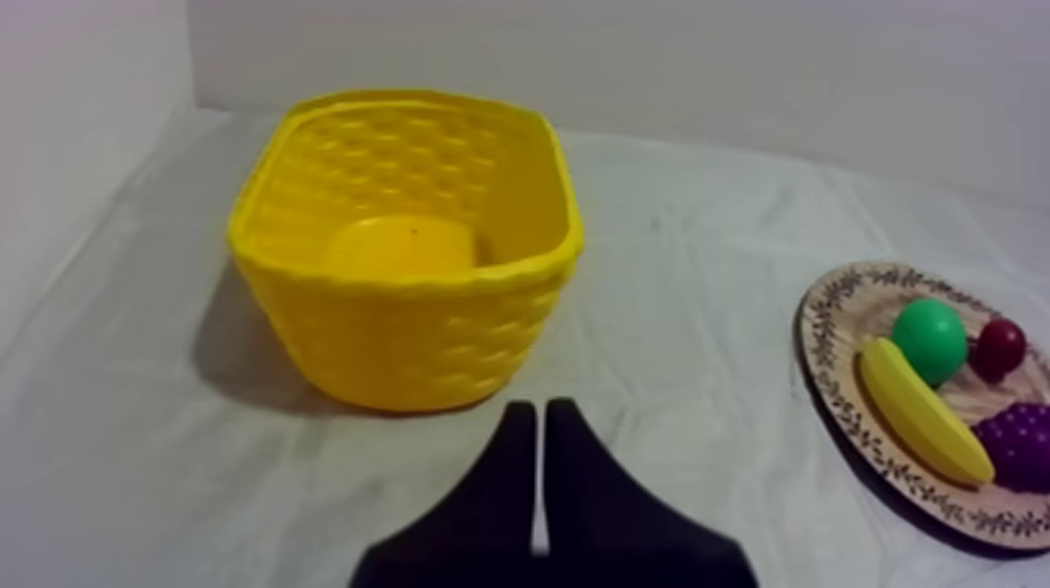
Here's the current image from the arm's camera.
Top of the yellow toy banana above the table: 1.6 inches
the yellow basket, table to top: 4.5 inches
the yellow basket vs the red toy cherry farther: The red toy cherry
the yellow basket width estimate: 6.8 inches
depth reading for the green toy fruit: 15.3 inches
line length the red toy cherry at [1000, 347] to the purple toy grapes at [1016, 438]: 4.7 inches
